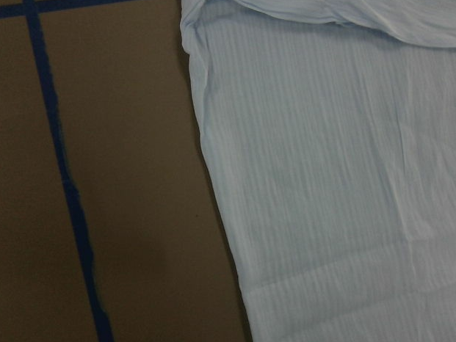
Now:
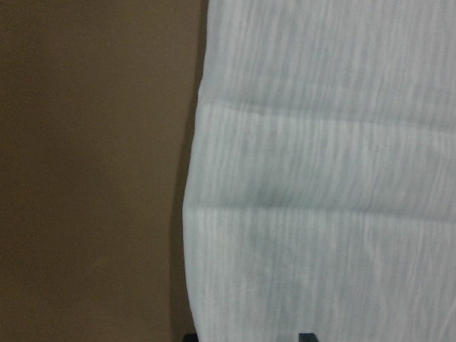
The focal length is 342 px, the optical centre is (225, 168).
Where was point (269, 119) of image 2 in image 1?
[277, 284]
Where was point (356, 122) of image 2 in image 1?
[323, 265]
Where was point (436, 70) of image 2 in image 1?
[354, 219]
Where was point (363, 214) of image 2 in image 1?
[347, 313]
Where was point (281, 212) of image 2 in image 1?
[303, 332]
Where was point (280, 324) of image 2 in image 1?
out of view
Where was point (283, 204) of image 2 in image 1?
[302, 327]
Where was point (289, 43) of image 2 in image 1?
[273, 239]
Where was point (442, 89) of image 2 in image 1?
[361, 227]
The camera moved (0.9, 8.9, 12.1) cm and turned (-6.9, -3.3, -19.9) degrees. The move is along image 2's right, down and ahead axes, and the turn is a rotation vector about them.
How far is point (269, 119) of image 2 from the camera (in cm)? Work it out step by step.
Same point in image 1: (277, 284)
Lens distortion: small
Corrected for the turn = (277, 284) rotated by (6.9, 3.3, 19.9) degrees = (260, 255)
Parallax in y = 255 - 119 = 136 px
Pixels from centre = 255 - 168 = 87 px
Depth = (focal length · move down - pixels from centre · move ahead) / parallax = (342 · 8.9 - 87 · 12.1) / 136 = (3043.8 - 1052.7) / 136 = 1991.1 / 136 = 14.6 cm
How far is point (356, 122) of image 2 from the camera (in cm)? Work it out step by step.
Same point in image 1: (323, 265)
Lens distortion: small
Corrected for the turn = (323, 265) rotated by (6.9, 3.3, 19.9) degrees = (309, 254)
Parallax in y = 254 - 122 = 132 px
Pixels from centre = 254 - 168 = 86 px
Depth = (focal length · move down - pixels from centre · move ahead) / parallax = (342 · 8.9 - 86 · 12.1) / 132 = (3043.8 - 1040.6) / 132 = 2003.2 / 132 = 15.2 cm
